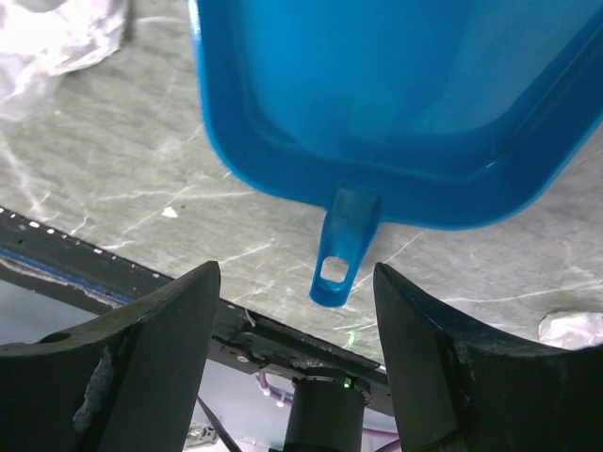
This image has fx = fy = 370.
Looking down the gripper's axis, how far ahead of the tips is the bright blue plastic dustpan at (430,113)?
About 3.2 cm.

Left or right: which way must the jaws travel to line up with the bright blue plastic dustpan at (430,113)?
Right!

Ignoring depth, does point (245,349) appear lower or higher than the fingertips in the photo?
Lower.

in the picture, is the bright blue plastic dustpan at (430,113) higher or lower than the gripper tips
Higher.

